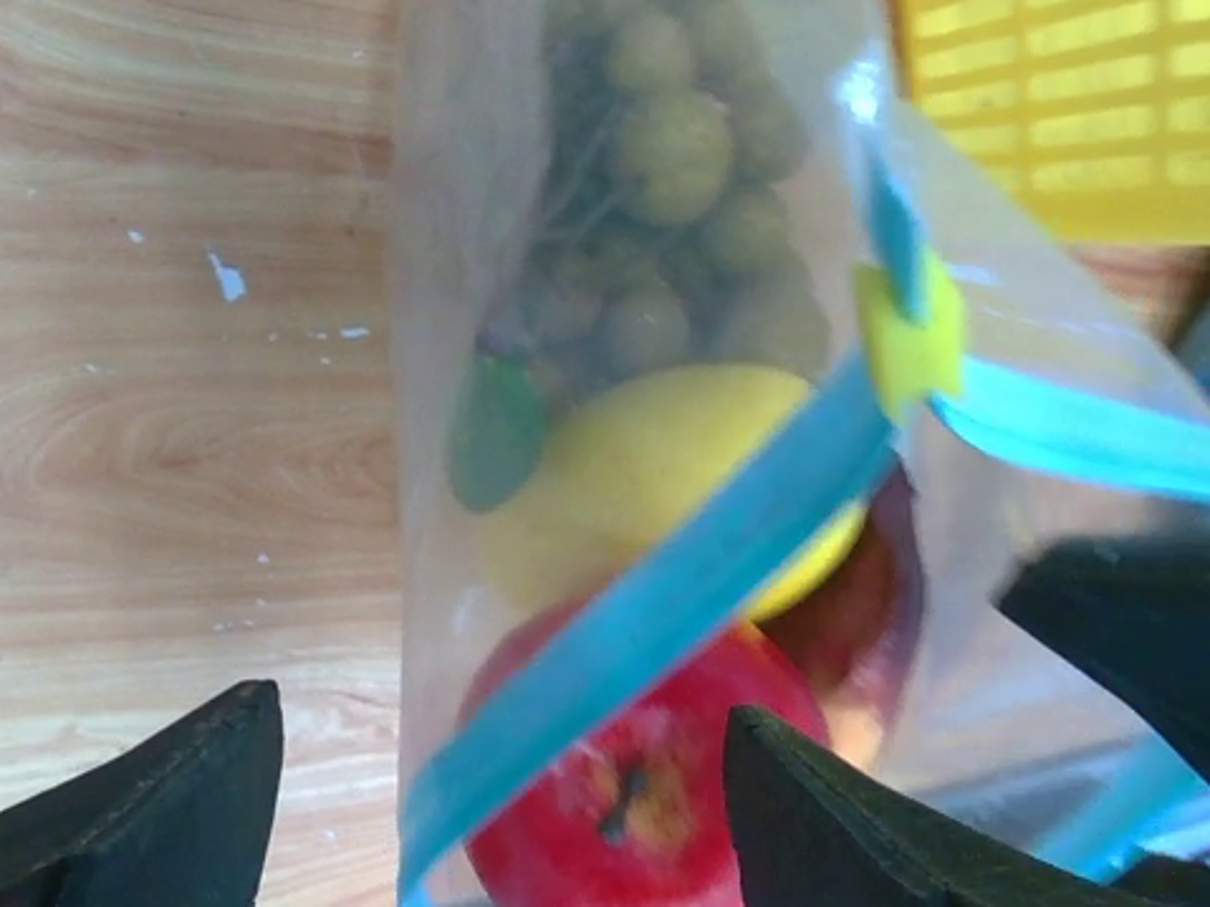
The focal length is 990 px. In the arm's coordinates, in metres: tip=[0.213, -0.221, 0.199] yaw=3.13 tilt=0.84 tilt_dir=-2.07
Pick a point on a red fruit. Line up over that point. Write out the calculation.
Red fruit: pixel (607, 865)
Spot straight below the gripper: (492, 716)
Gap right in the picture: about 0.029 m
Gap up in the picture: about -0.035 m
Picture right, in the arm's axes = (cos(yaw), sin(yaw)) = (cos(3.13), sin(3.13)) = (-1.000, 0.012)
Picture up, in the arm's axes = (-sin(yaw), cos(yaw)) = (-0.012, -1.000)
Move = gap right * picture right + gap up * picture up = 0.029 * (-1.000, 0.012) + (-0.035) * (-0.012, -1.000) = (-0.029, 0.035) m
Goal = tip + move = (0.213, -0.221) + (-0.029, 0.035) = (0.184, -0.186) m
Length of the move = sqrt((-0.029)^2 + 0.035^2) = 0.045 m
Already lined up (within 0.02 m)? 0.045 >= 0.02, so no
